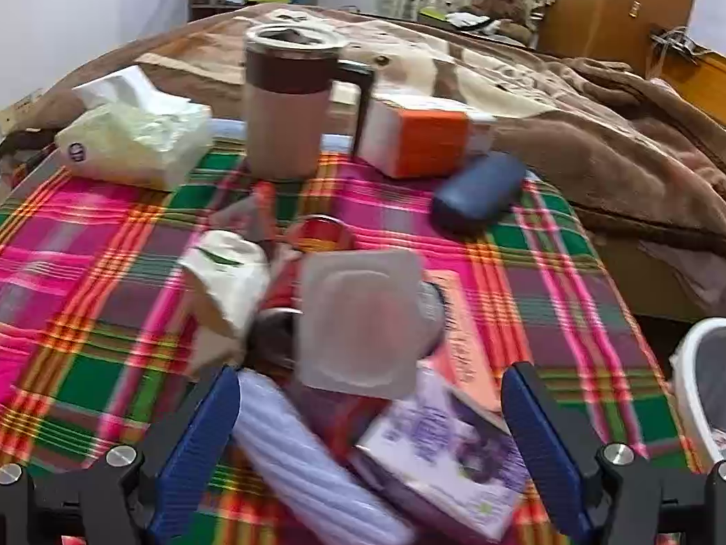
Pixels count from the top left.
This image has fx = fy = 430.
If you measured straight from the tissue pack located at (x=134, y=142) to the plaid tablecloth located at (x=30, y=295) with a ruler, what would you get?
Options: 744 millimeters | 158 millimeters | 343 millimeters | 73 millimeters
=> 158 millimeters
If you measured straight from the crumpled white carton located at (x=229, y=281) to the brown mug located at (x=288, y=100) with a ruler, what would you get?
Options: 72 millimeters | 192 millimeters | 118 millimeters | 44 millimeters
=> 192 millimeters
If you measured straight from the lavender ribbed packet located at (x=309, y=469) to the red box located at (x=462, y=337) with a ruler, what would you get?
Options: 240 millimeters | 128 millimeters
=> 128 millimeters
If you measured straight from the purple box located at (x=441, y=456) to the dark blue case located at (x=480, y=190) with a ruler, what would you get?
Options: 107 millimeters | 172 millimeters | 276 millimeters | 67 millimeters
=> 276 millimeters
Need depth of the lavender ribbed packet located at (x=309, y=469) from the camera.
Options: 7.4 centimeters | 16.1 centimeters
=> 16.1 centimeters
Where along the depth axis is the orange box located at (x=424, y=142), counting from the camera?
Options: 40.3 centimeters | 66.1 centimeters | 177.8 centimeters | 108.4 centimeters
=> 40.3 centimeters
